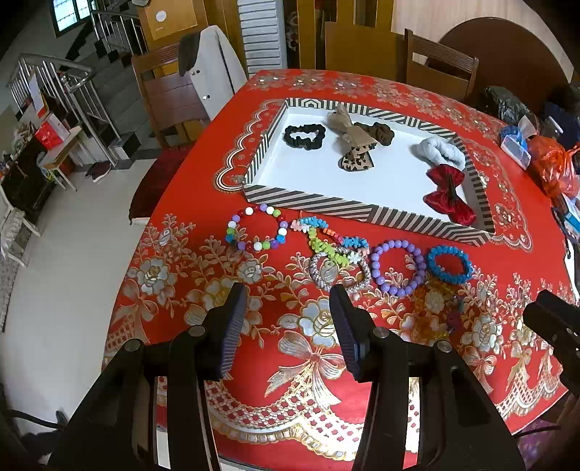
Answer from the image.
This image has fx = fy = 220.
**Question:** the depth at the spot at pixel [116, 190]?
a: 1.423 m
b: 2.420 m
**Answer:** a

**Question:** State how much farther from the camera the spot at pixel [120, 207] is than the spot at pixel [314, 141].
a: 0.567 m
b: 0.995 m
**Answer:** b

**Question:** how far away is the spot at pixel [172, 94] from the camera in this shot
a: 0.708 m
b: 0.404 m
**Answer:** a

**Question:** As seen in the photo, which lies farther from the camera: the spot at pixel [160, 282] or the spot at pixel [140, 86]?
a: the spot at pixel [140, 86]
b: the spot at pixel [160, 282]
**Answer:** a

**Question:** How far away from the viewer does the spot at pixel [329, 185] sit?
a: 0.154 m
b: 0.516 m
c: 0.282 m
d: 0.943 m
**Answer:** c

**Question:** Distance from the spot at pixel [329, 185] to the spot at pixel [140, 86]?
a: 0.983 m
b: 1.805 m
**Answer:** a

